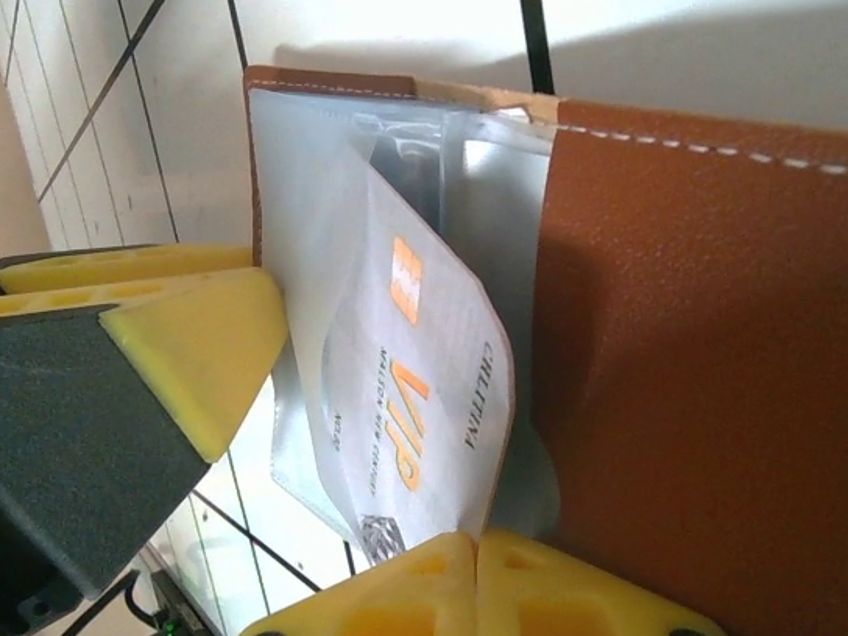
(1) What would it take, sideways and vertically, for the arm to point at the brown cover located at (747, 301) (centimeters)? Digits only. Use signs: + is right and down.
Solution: (2.7, -4.8)
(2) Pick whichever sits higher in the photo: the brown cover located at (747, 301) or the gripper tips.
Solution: the brown cover located at (747, 301)
